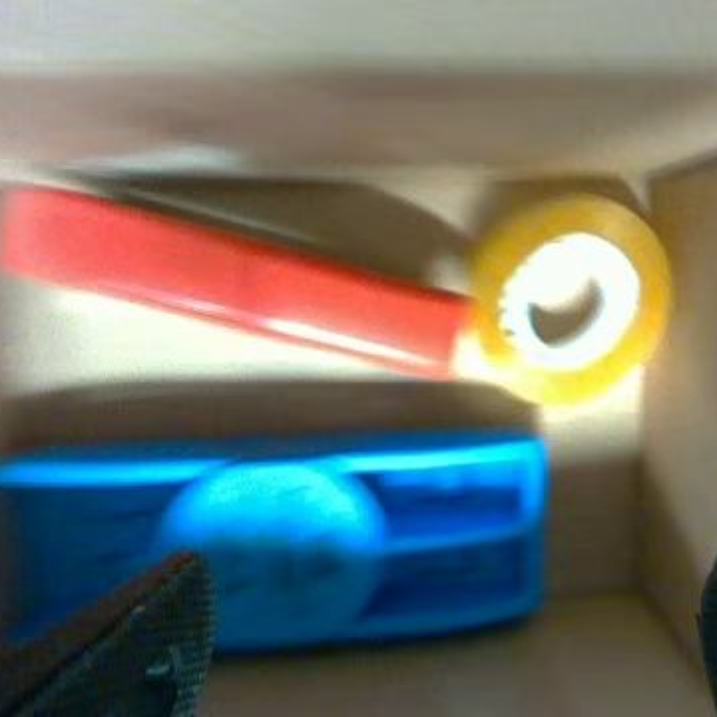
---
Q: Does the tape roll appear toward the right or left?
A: Right
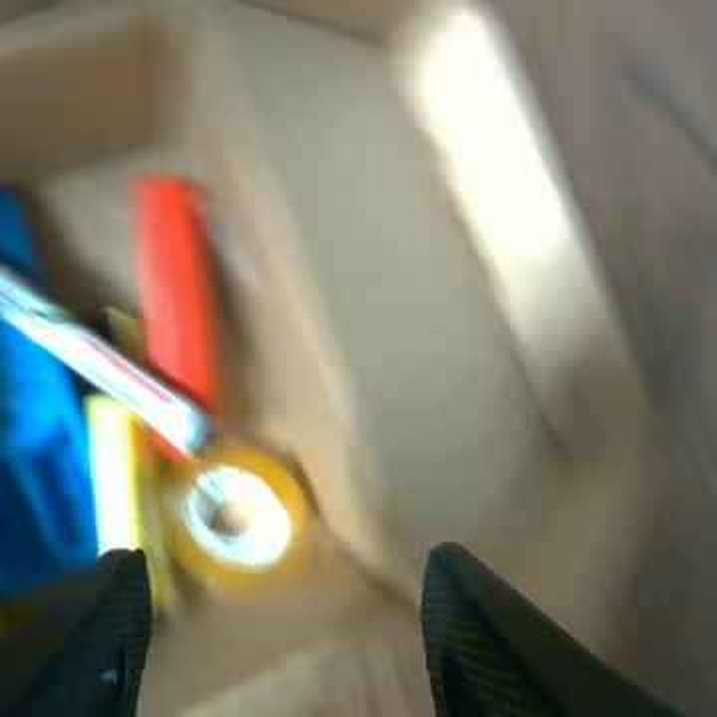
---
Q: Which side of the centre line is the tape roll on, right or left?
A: Left
